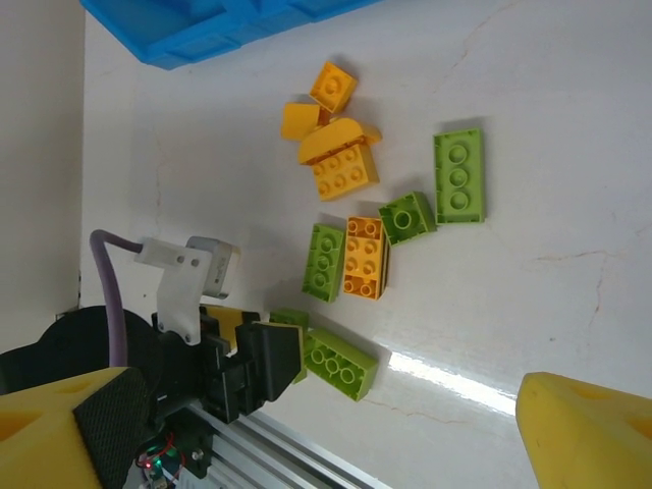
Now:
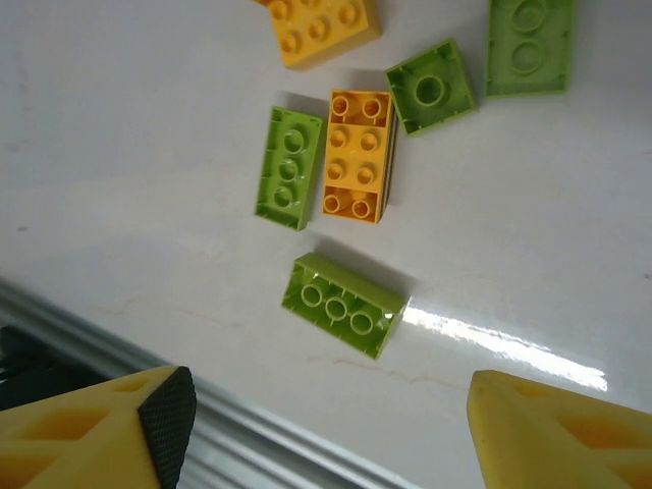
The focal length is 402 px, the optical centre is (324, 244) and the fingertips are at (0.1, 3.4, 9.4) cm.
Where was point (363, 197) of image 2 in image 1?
[367, 282]
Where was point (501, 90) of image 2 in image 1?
[446, 219]
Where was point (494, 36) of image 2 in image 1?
[439, 188]
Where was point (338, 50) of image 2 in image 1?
[352, 192]
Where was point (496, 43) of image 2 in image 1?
[441, 192]
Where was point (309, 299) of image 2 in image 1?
[316, 358]
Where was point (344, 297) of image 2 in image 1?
[337, 358]
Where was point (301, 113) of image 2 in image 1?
[331, 228]
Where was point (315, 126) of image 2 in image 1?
[339, 237]
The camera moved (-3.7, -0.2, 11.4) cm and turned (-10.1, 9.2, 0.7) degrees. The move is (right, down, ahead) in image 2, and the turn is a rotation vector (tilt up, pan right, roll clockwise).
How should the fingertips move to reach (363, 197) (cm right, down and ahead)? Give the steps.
Same point in image 1: (367, 282)
Lens distortion: small
Without the rotation = (367, 282) rotated by (10.1, -9.2, -0.7) degrees = (302, 211)
Shift in x = 302 − 363 = -61 px
Pixels from centre = 302 − 324 = -22 px
Depth = (focal length × move right − pixels from centre × move ahead) ÷ shift = (402 × (-3.7) − (-22) × 11.4) ÷ (-61) = (-1487.4 − (-250.8)) ÷ (-61) = -1236.6 ÷ (-61) = 20.3 cm
Right of the camera = (x − centre x) × depth ÷ focal length = (363 − 324) × 20.3 ÷ 402 = 2.0 cm
Down from the camera = (y − centre y) × depth ÷ focal length = (197 − 244) × 20.3 ÷ 402 = -2.4 cm
Offset = (right, down, depth) − fingertips = (2.0, -2.4, 20.3) − (0.1, 3.4, 9.4) = (1.9, -5.8, 10.9) cm
Would closing now pinch that exact spot? no
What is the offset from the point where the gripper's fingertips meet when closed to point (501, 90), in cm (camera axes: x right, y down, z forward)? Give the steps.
Same point in image 1: (446, 219)
Lens distortion: small
Without the rotation = (446, 219) rotated by (10.1, -9.2, -0.7) degrees = (380, 147)
Shift in x = 380 − 501 = -121 px
Pixels from centre = 380 − 324 = 56 px
Depth = (focal length × move right − pixels from centre × move ahead) ÷ shift = (402 × (-3.7) − 56 × 11.4) ÷ (-121) = (-1487.4 − 638.4) ÷ (-121) = -2125.8 ÷ (-121) = 17.6 cm
Right of the camera ≈ 7.9 cm
Down from the camera ≈ -6.8 cm
Offset = (right, down, depth) − fingertips = (7.9, -6.8, 17.6) − (0.1, 3.4, 9.4) = (7.8, -10.2, 8.2) cm
Would closing now pinch that exact spot? no
